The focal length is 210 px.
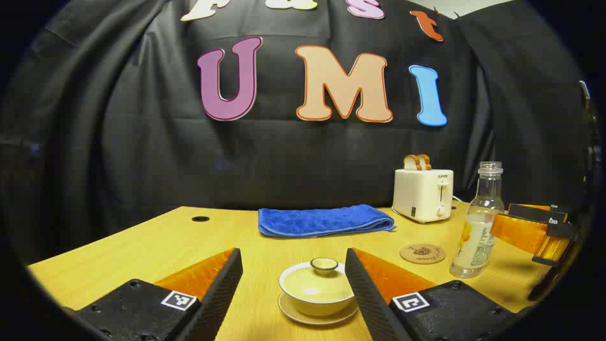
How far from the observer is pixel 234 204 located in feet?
2.317

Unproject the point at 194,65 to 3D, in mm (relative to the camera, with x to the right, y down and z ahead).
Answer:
(-422, -464, 622)

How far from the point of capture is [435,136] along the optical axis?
0.709 metres

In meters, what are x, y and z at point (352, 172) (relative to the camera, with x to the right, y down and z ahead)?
(0.177, 0.010, 0.714)

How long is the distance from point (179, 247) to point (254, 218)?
30.1 cm

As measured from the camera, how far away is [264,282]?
0.258 metres

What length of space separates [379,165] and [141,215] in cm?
92.9

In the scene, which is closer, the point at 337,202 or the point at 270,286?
the point at 270,286

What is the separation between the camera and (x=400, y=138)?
2.330ft

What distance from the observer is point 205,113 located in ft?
2.145

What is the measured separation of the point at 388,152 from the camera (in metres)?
0.713

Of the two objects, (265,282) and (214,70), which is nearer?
(265,282)

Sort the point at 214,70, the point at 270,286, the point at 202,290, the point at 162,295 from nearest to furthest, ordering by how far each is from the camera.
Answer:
1. the point at 162,295
2. the point at 202,290
3. the point at 270,286
4. the point at 214,70

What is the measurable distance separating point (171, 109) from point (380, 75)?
0.822 metres

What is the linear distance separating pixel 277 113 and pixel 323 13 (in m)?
0.590

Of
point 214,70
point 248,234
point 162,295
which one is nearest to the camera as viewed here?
point 162,295

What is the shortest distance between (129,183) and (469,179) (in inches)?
56.33

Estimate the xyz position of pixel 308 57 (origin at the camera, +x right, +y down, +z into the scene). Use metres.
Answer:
(0.025, -0.473, 0.652)

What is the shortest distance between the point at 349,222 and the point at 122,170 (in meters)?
0.784

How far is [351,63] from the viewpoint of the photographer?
66.9cm

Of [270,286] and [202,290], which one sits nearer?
[202,290]

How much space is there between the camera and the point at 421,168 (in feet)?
1.836

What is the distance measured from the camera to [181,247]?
1.144ft
